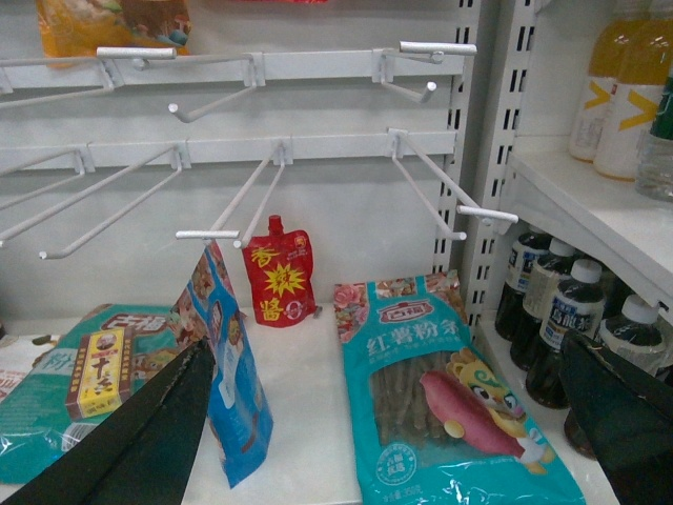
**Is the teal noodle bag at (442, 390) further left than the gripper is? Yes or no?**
no

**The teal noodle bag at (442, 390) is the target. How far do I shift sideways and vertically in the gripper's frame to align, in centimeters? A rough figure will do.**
Go 10cm right and 29cm down.

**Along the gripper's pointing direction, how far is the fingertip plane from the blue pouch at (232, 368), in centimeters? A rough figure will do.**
Approx. 22cm.

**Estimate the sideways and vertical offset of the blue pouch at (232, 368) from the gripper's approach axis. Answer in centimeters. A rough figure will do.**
Go 12cm left and 23cm down.

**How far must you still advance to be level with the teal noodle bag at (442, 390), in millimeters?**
251mm.

